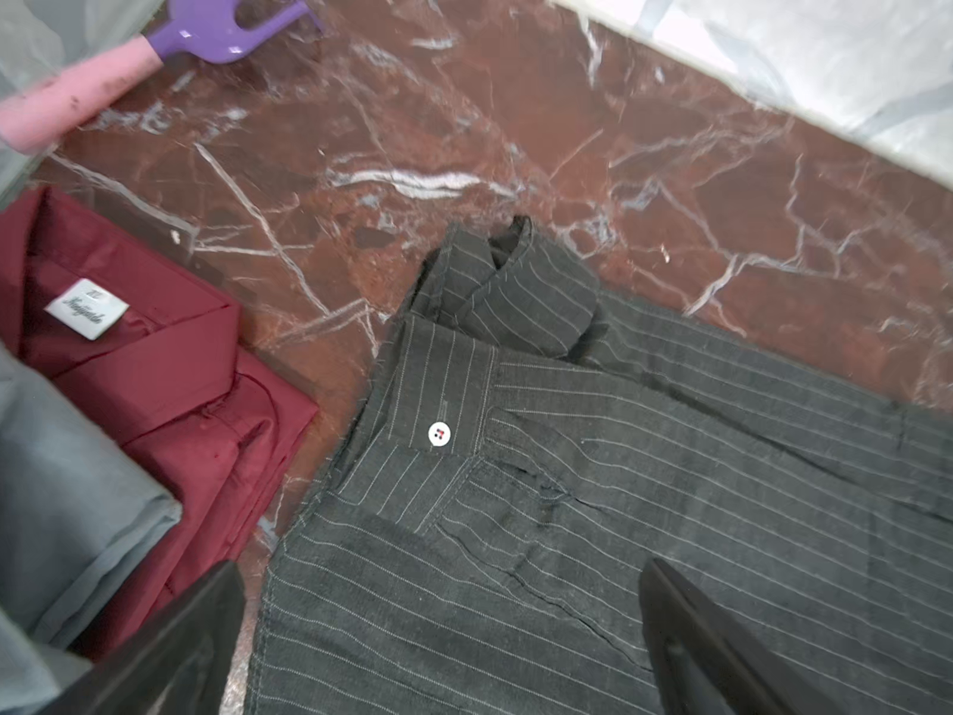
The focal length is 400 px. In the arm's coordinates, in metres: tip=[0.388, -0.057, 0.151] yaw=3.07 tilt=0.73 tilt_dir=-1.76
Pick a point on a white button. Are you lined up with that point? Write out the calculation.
White button: at (438, 434)
Spot straight below the gripper: (410, 521)
Error right in the image ≈ 0.013 m
Error up in the image ≈ 0.042 m
Image right, in the arm's axes = (cos(yaw), sin(yaw)) = (cos(3.07), sin(3.07)) = (-0.997, 0.072)
Image up, in the arm's axes = (-sin(yaw), cos(yaw)) = (-0.072, -0.997)
Move = error right · image right + error up · image up = 0.013 · (-0.997, 0.072) + 0.042 · (-0.072, -0.997) = (-0.016, -0.041) m
New position = tip + move = (0.388, -0.057) + (-0.016, -0.041) = (0.372, -0.098) m
Length of the move = √((-0.016)² + (-0.041)²) = 0.044 m
Lined up (within 0.02 m)? 0.044 ≥ 0.02, so no
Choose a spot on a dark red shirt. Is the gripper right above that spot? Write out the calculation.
Dark red shirt: at (149, 371)
Spot straight below the gripper: (410, 521)
Error right in the image ≈ -0.138 m
Error up in the image ≈ 0.071 m
Image right, in the arm's axes = (cos(yaw), sin(yaw)) = (cos(3.07), sin(3.07)) = (-0.997, 0.072)
Image up, in the arm's axes = (-sin(yaw), cos(yaw)) = (-0.072, -0.997)
Move = error right · image right + error up · image up = -0.138 · (-0.997, 0.072) + 0.071 · (-0.072, -0.997) = (0.132, -0.081) m
New position = tip + move = (0.388, -0.057) + (0.132, -0.081) = (0.520, -0.138) m
Length of the move = √(0.132² + (-0.081)²) = 0.155 m
Lined up (within 0.02 m)? 0.155 ≥ 0.02, so no
